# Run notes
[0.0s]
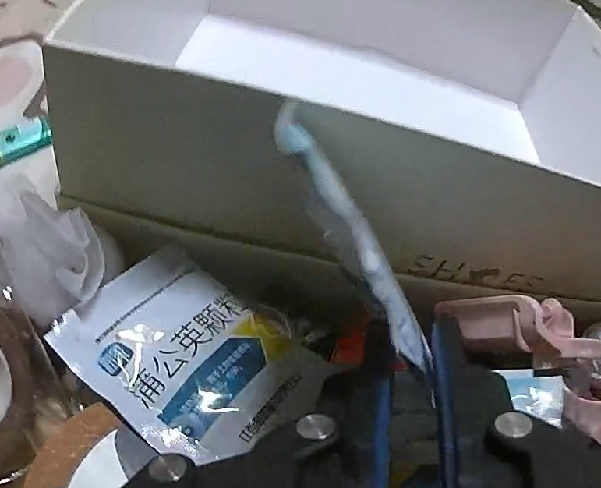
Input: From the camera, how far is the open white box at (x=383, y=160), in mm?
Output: ~148 mm
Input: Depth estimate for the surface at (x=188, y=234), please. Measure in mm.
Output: ~181 mm
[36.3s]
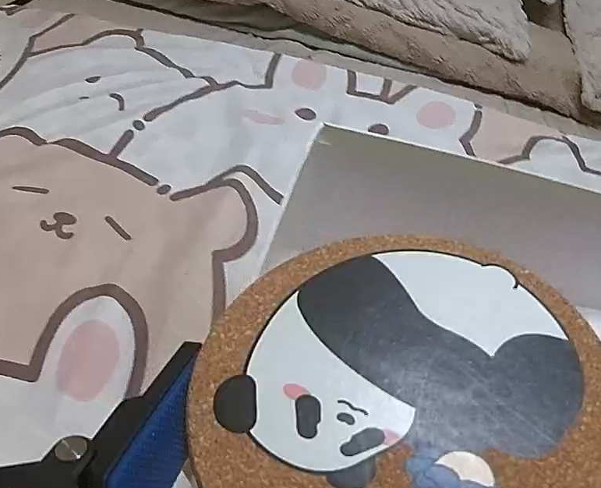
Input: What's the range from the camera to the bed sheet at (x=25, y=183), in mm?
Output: ~382 mm
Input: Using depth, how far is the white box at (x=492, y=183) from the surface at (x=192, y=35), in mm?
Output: ~529 mm
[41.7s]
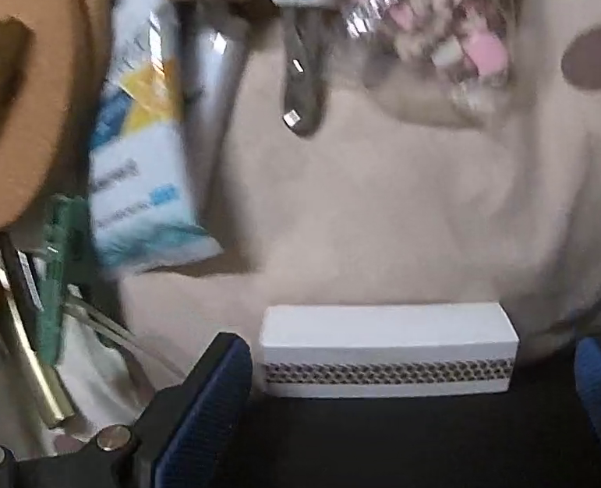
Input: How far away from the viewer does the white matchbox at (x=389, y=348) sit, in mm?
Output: ~106 mm
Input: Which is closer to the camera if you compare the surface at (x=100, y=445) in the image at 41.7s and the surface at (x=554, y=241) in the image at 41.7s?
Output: the surface at (x=100, y=445) in the image at 41.7s
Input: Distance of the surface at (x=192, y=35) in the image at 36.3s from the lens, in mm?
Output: ~647 mm
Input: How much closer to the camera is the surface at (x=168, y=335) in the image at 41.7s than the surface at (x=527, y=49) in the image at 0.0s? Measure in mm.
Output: 203 mm
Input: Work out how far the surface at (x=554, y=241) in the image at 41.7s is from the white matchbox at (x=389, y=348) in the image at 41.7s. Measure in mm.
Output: ~51 mm
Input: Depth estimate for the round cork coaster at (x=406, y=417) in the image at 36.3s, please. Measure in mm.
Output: ~85 mm
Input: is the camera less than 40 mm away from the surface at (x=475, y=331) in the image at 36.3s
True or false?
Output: false
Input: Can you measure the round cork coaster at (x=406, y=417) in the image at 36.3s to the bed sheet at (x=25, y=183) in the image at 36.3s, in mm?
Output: ~412 mm
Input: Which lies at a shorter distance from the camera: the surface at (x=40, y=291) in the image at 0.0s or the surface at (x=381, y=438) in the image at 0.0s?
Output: the surface at (x=381, y=438) in the image at 0.0s
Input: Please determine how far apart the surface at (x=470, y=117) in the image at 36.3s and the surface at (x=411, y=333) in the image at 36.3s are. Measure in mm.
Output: ~526 mm
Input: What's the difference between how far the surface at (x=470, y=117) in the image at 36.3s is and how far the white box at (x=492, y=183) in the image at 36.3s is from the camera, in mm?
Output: ~264 mm
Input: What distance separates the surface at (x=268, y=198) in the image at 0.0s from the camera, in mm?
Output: ~166 mm
